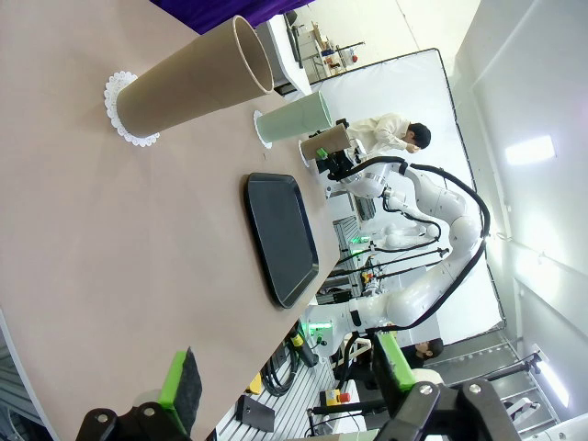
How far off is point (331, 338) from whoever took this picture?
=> 42.2 inches
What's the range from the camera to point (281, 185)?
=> 31.5 inches
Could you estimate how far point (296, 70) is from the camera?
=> 59.1 inches
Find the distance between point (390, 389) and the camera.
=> 3.7 inches
